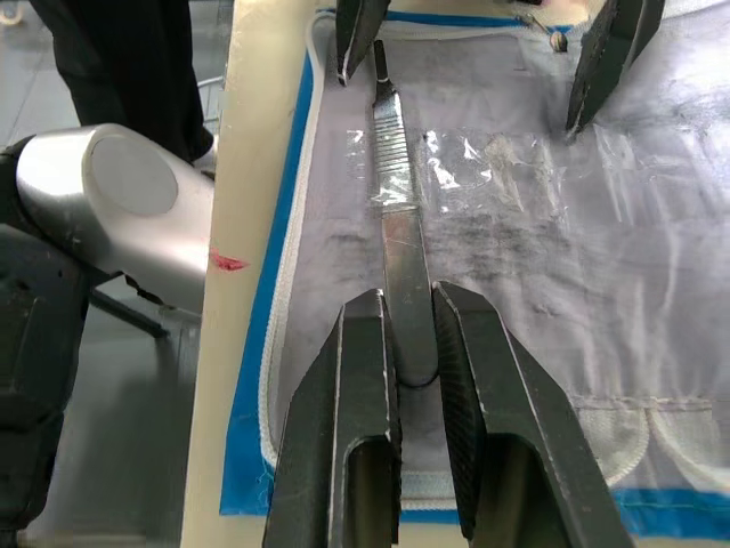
<question>distance from the point at <338, 23> to the point at <667, 407>, in centimeters? Round it.</question>
<answer>13</answer>
<question>distance from the point at <634, 209> to the point at <293, 185>, in centimeters? Round it.</question>
<answer>9</answer>
<question>distance from the point at <562, 105> to the point at <507, 47>, in centimeters? Round it.</question>
<answer>3</answer>
<question>What is the range offset of the point at <55, 137> behind the point at <562, 105>, in centimeters? Round it.</question>
<answer>11</answer>
<question>From where this photo was taken, how far away is the point at <667, 407>, in centimeters? Round it.</question>
<answer>9</answer>
